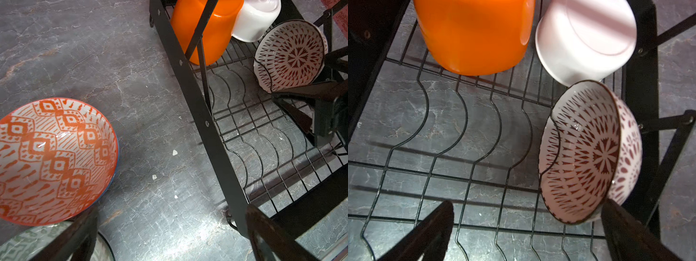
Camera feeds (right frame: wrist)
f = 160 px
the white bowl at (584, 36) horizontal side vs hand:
right
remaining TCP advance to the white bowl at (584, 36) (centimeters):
11
